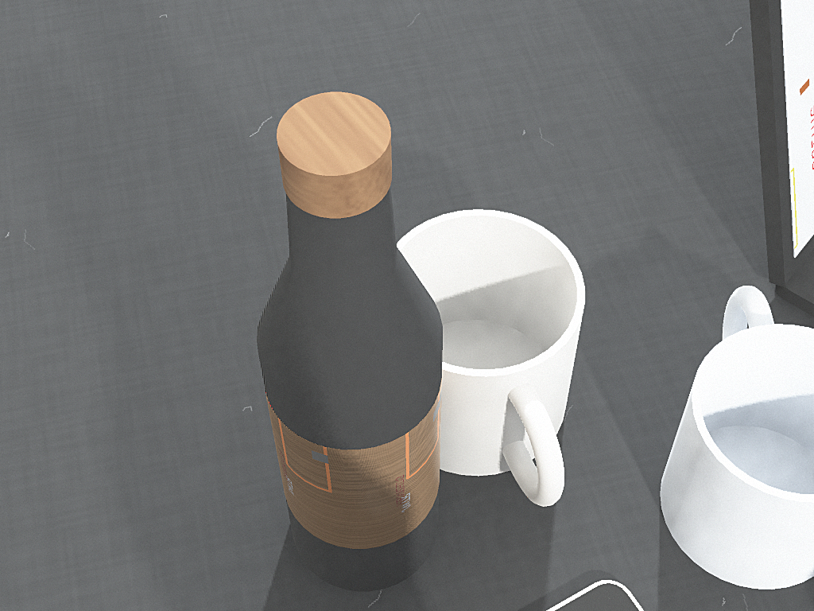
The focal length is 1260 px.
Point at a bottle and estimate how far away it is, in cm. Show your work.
Pixel: (351, 355)
Opposite edges: (257, 341), (442, 341)
Apparent size = 442 - 257 = 185 px
Real size ≈ 5.9 cm
Distance = focal length · real size / apparent size = 1260 · 5.9 / 185 = 40.2 cm
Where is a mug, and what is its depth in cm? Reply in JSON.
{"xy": [501, 323], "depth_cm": 57.1}
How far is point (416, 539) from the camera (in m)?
0.48
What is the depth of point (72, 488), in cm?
53.0
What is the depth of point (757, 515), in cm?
45.5
